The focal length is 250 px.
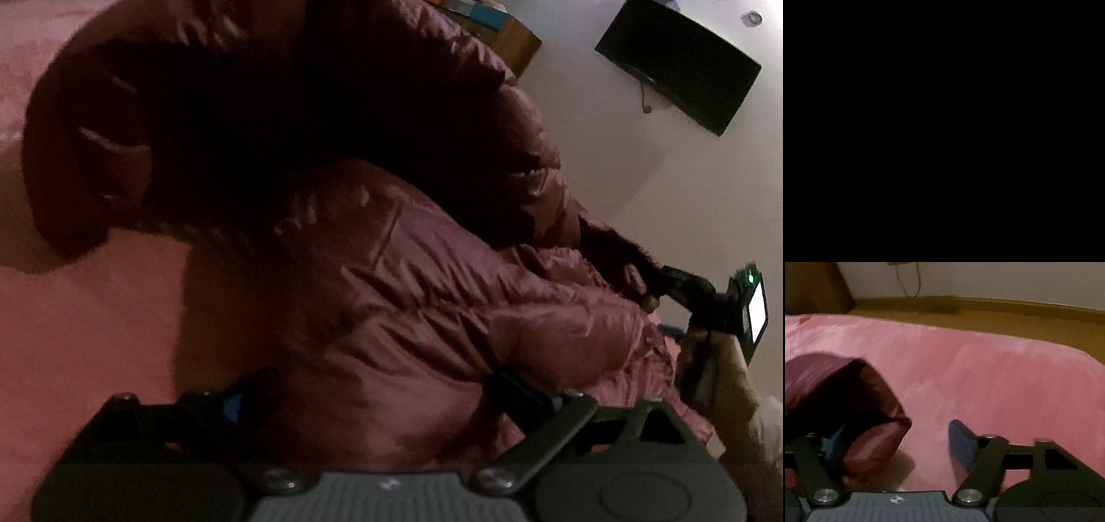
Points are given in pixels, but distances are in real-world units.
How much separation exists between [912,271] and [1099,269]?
3.598ft

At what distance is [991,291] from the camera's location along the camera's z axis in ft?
4.325

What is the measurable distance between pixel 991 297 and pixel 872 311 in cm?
93.3

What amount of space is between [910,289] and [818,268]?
0.755 m

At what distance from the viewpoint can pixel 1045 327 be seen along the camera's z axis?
1245 mm

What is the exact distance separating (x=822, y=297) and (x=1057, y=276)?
1.647 metres

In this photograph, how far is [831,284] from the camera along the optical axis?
160.9 cm

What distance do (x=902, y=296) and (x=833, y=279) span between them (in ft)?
1.937

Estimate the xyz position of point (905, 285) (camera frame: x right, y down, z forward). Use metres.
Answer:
(-0.249, -0.700, 1.516)

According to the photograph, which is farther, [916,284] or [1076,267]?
[916,284]

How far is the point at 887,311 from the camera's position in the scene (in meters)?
1.710

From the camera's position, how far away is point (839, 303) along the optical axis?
172.8 cm

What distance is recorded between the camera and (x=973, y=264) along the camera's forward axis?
123.0cm

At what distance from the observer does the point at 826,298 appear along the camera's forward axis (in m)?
1.670

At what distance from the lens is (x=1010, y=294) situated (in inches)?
50.30

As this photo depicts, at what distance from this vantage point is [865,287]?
165.6 centimetres

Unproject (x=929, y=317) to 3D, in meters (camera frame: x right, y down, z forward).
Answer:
(-0.090, -0.475, 1.530)

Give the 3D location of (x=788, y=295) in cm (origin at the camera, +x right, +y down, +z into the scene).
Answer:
(-130.6, -81.5, 166.7)

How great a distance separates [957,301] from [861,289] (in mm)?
774
